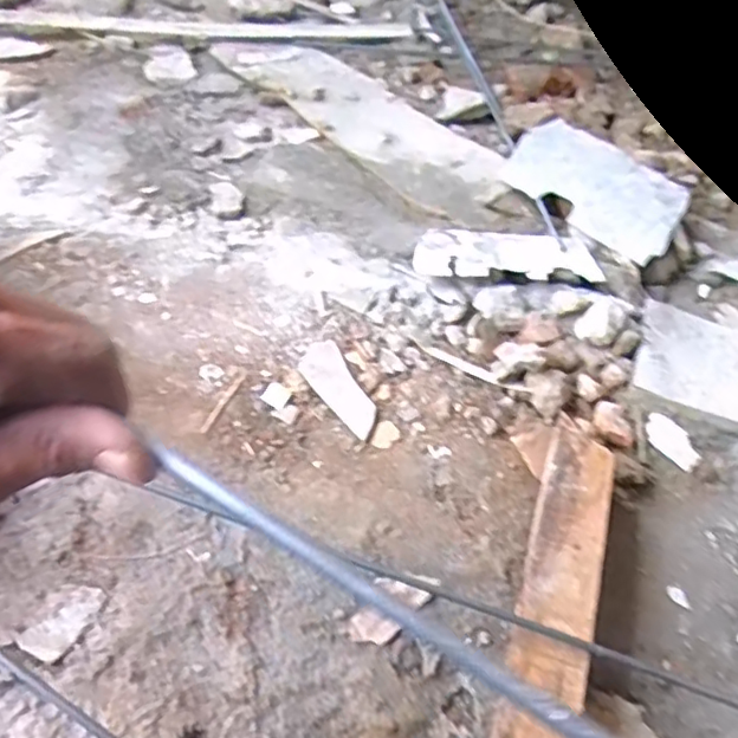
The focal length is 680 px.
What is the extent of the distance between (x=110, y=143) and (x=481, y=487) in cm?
71.6

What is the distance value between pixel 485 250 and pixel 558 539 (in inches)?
14.95

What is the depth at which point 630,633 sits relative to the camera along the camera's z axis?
590 millimetres

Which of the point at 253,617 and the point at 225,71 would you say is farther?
the point at 225,71

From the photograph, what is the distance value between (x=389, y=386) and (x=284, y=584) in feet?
0.777

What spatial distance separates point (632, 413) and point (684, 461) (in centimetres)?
7.2

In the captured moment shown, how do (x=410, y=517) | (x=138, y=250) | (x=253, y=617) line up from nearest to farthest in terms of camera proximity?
(x=253, y=617), (x=410, y=517), (x=138, y=250)

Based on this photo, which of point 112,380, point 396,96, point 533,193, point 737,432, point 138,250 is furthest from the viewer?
point 396,96

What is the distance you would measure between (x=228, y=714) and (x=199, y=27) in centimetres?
109.5

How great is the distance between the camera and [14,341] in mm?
201

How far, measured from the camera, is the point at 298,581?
57.9 cm

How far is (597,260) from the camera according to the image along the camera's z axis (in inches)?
33.10

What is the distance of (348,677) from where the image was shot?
54.0 cm

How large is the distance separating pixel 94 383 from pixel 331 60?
1056 millimetres

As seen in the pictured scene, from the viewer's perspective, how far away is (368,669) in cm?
54.4

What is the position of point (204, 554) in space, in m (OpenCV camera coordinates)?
(-0.143, 0.161, 0.590)

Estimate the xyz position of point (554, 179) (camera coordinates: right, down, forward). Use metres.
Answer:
(0.249, -0.255, 0.913)

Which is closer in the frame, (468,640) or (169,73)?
(468,640)

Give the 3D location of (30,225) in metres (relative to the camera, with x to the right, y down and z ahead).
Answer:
(-0.425, -0.180, 0.851)

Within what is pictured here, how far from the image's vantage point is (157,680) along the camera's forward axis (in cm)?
53.7

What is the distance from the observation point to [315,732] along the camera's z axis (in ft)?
1.705

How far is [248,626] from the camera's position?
56.1 cm

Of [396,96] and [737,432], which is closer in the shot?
[737,432]
